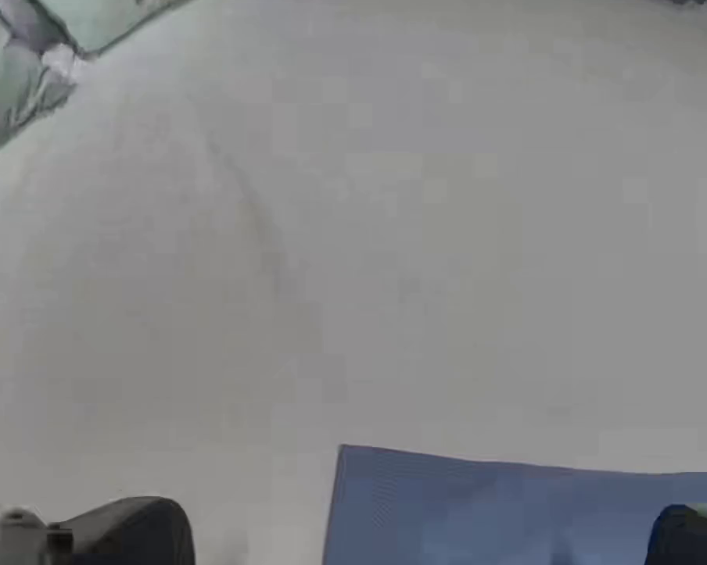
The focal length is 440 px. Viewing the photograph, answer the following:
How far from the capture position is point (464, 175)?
10.70 inches

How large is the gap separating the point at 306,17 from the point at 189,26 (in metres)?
0.18

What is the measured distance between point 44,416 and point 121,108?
32.3 centimetres

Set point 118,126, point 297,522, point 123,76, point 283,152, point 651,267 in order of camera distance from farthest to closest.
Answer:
1. point 123,76
2. point 118,126
3. point 283,152
4. point 651,267
5. point 297,522

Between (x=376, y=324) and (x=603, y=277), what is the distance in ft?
0.41

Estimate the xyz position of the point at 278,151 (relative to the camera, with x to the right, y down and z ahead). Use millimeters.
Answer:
(-54, -91, 304)

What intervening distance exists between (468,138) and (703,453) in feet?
0.81

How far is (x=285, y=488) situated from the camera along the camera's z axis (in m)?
0.16

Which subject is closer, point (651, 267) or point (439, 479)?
point (439, 479)

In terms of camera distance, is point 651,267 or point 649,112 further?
point 649,112

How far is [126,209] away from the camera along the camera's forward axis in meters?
0.28

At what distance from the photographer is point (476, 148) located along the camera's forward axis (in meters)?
0.29

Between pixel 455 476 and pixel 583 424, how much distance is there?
5.9 cm

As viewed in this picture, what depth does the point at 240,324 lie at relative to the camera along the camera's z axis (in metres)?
0.21

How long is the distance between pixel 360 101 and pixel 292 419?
0.26 meters

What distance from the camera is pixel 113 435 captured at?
0.18 m

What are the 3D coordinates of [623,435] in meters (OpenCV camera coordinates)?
(0.111, 0.064, 0.154)

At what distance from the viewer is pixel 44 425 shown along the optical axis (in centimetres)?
18.3

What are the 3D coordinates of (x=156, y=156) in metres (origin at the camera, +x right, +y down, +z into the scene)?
(-0.155, -0.097, 0.320)

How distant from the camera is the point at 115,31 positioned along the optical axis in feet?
1.82

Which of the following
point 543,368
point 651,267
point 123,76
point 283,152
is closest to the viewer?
point 543,368

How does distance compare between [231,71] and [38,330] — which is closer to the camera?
[38,330]

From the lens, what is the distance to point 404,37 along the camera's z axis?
44.4 centimetres
